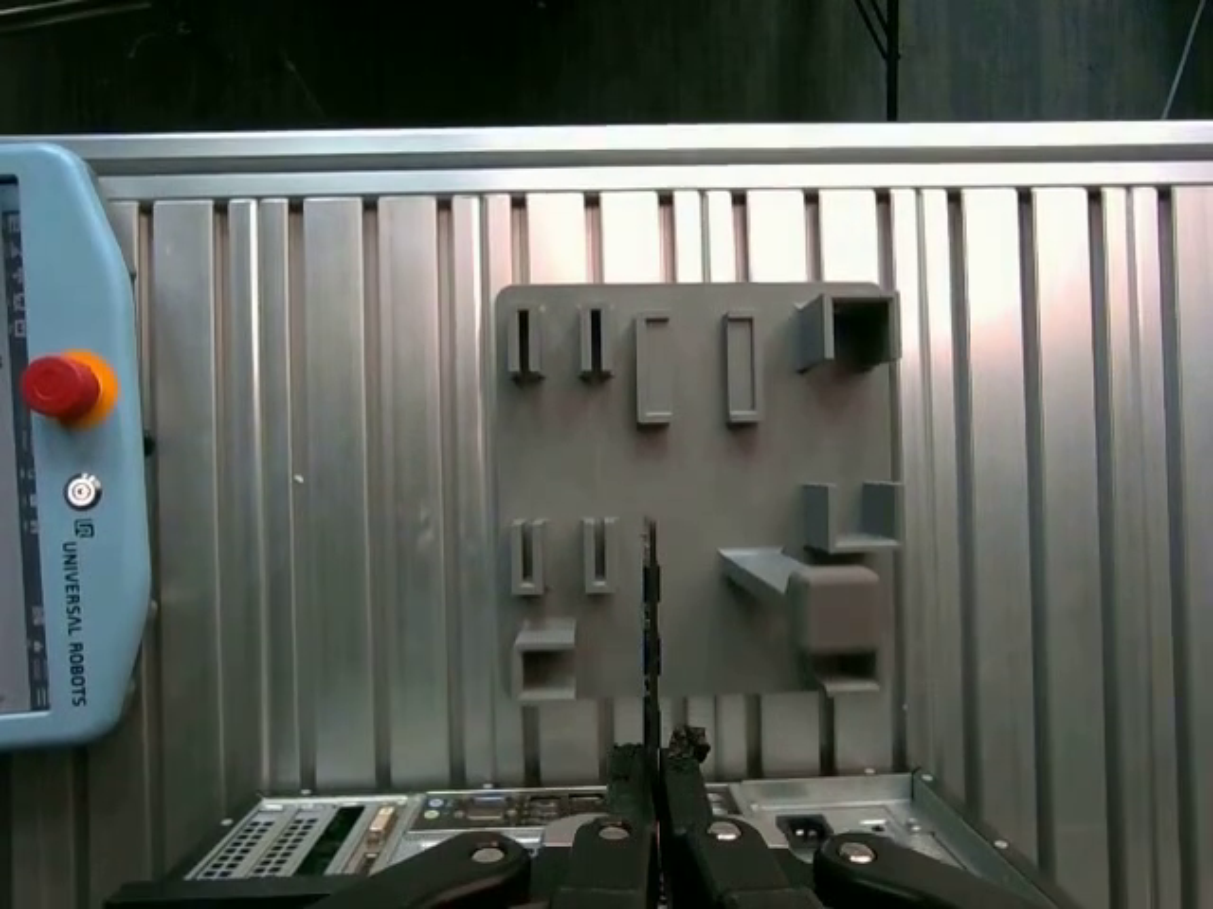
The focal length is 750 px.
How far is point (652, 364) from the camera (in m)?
0.385
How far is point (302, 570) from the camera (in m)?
0.394
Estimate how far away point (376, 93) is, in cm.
121.0
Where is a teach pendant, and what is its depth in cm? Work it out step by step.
Pixel: (55, 474)
Endpoints: (75, 156), (75, 743)
Span in pixels = 743 - 156 = 587 px
Real span ~ 28.6 cm
Distance from the camera = focal length * real span / span in pixels = 750 * 28.6 / 587 = 36.5 cm
